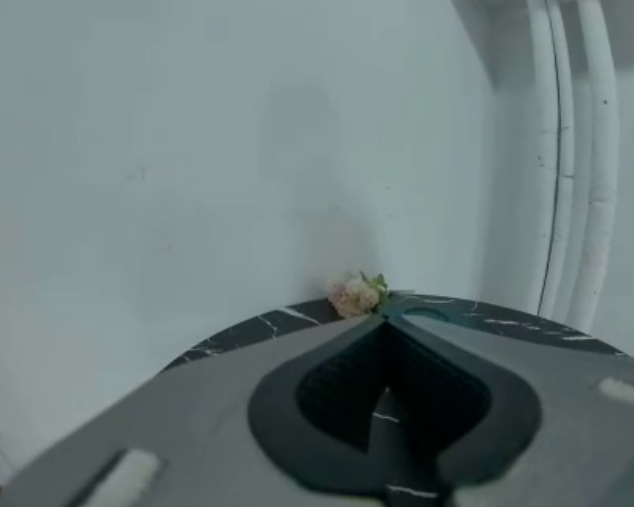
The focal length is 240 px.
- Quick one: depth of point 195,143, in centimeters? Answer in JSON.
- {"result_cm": 40.5}
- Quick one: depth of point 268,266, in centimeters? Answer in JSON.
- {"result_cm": 53.2}
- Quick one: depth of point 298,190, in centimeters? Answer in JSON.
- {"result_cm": 51.0}
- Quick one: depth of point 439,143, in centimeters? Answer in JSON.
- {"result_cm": 63.9}
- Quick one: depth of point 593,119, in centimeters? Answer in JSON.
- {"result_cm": 30.2}
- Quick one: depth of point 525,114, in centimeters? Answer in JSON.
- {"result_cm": 60.6}
